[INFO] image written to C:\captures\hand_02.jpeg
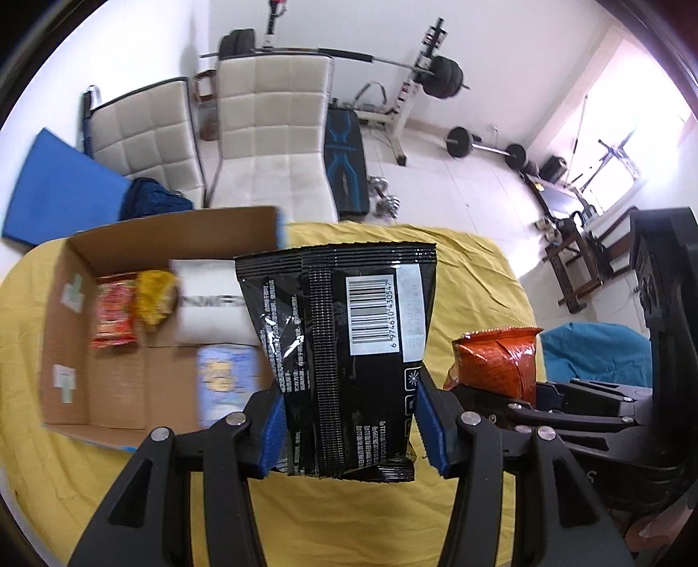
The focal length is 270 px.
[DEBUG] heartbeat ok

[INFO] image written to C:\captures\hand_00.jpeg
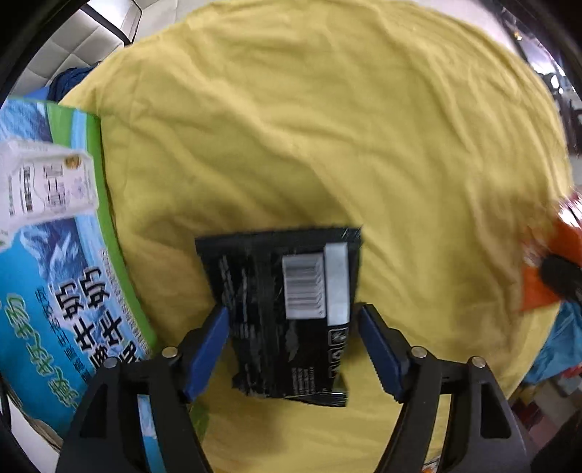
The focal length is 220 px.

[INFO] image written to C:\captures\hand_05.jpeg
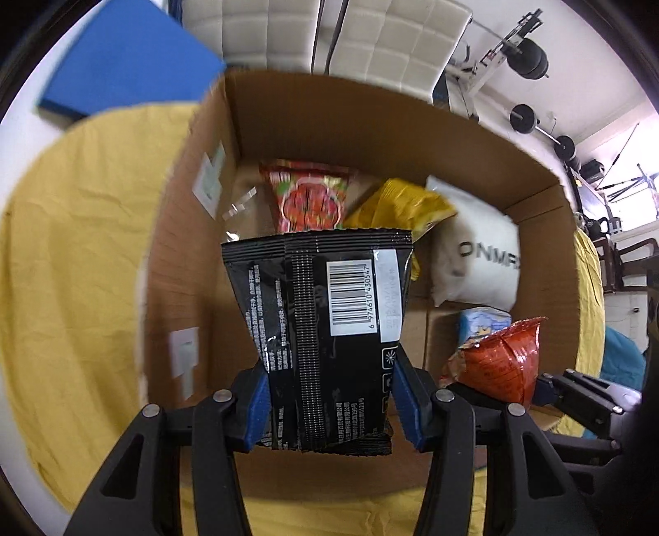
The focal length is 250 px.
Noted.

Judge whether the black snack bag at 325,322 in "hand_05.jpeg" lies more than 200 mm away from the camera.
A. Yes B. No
B.
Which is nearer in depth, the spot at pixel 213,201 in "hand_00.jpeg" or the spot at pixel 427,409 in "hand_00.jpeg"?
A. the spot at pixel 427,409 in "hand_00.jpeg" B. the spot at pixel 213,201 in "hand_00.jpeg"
A.
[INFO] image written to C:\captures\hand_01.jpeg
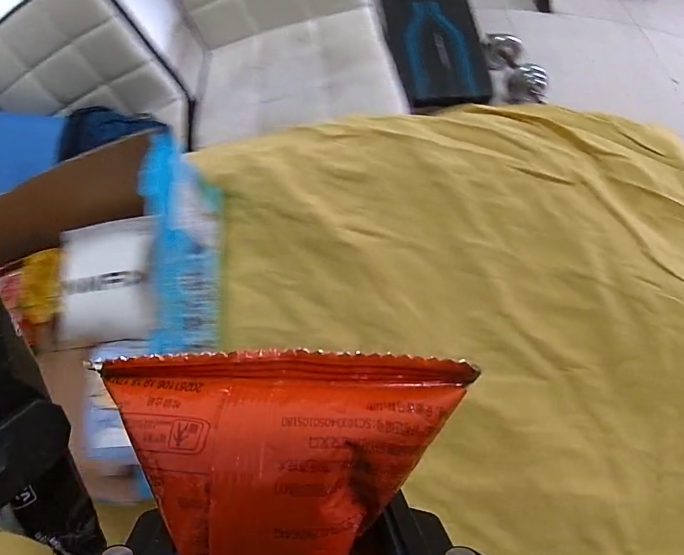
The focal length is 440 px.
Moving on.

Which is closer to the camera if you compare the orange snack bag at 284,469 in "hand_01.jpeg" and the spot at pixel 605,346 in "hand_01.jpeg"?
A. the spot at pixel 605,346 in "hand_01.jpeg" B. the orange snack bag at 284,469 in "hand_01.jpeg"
B.
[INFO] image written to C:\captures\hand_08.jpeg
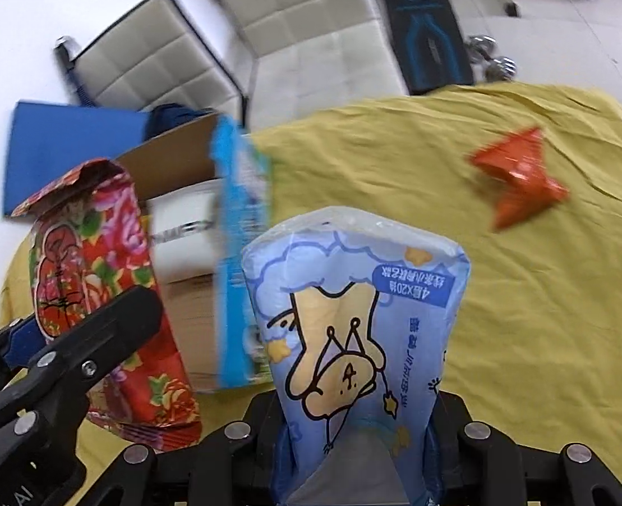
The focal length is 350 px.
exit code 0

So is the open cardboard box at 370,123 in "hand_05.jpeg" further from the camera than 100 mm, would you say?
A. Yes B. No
A.
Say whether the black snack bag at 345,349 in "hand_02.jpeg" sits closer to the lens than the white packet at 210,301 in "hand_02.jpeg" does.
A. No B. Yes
B.
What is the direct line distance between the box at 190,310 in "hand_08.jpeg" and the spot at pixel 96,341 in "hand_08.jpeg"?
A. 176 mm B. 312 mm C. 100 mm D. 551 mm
B.
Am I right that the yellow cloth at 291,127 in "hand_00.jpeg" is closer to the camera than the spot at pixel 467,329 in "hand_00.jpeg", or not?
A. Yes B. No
A.
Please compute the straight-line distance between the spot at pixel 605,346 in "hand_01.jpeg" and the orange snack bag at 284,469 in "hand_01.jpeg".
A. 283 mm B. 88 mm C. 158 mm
A.
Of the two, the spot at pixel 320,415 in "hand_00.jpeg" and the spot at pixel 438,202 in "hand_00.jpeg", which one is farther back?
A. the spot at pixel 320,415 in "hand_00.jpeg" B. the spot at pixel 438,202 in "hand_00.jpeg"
A.
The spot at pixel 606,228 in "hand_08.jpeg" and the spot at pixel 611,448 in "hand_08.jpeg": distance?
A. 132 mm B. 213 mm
B.
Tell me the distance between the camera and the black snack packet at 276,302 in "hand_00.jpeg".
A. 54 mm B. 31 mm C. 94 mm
C.
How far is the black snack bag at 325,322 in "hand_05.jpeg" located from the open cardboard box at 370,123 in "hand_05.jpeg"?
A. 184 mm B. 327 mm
A.
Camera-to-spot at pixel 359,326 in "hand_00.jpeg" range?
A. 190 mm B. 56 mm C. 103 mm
C.
